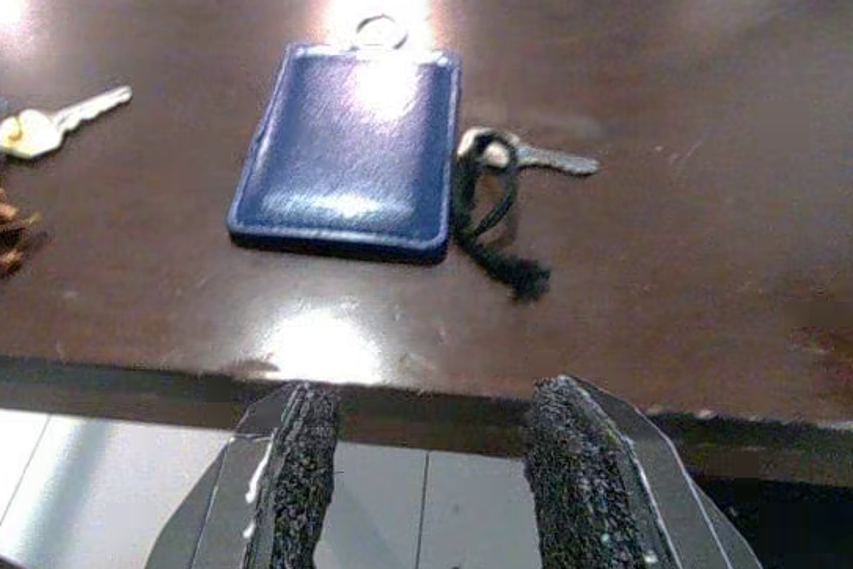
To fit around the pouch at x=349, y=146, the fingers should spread 3in.
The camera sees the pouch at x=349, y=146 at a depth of 9in.
